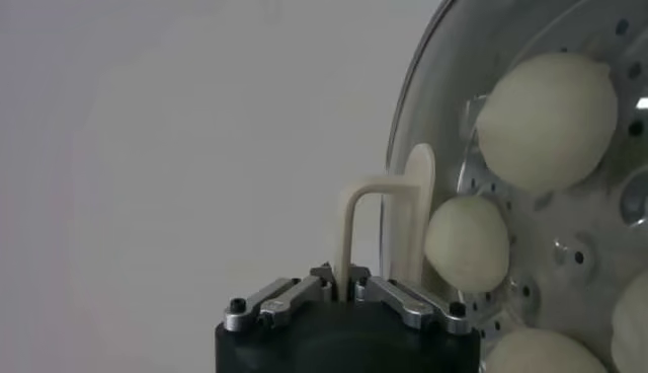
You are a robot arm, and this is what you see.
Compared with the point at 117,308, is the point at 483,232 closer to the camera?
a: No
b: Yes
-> b
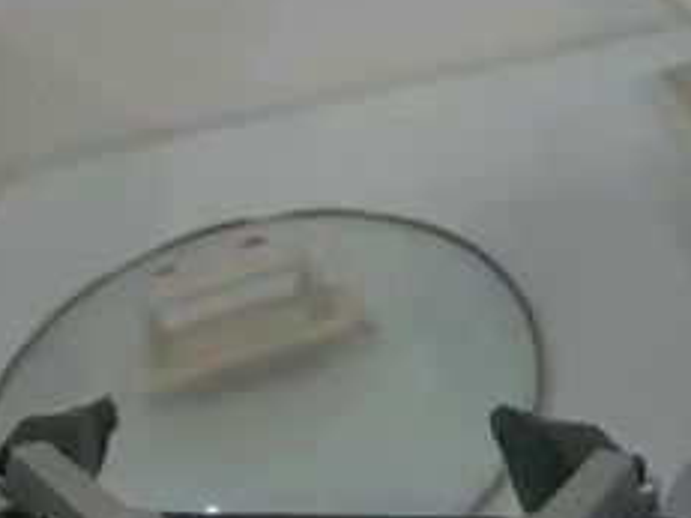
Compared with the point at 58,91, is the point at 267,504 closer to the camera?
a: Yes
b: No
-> a
